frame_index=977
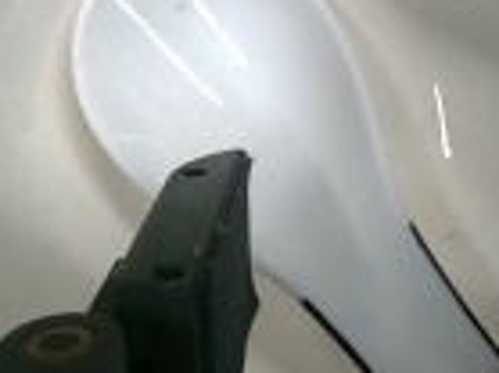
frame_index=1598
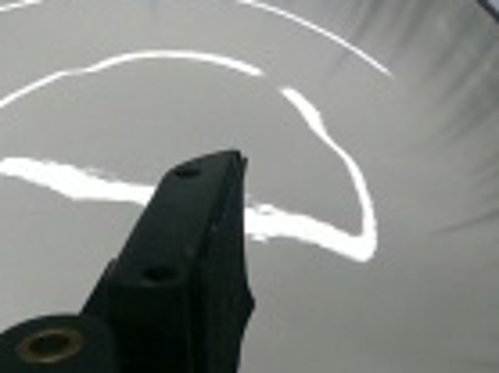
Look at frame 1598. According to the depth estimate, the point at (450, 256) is 16.3 cm from the camera.
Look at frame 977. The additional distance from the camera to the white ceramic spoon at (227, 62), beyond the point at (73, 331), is 8.1 cm.
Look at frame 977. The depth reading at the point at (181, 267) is 7.8 cm.
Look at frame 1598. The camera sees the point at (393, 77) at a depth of 17.1 cm.
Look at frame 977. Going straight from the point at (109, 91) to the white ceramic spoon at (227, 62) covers 2.3 cm.
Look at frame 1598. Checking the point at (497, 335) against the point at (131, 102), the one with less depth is the point at (497, 335).
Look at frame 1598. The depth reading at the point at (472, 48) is 15.7 cm.
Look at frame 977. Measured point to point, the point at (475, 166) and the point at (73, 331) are 11.0 cm apart.
